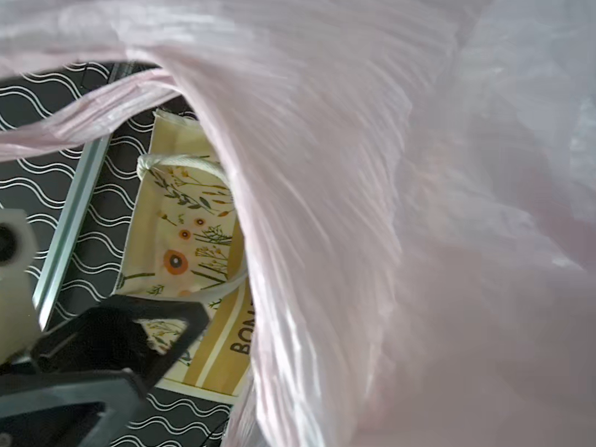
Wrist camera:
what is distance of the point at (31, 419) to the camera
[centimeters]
17 centimeters
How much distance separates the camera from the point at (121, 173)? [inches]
26 inches
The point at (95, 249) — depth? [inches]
25 inches
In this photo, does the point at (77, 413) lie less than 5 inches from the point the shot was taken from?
no
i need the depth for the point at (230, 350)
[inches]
18 inches
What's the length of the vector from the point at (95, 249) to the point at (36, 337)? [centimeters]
47 centimeters
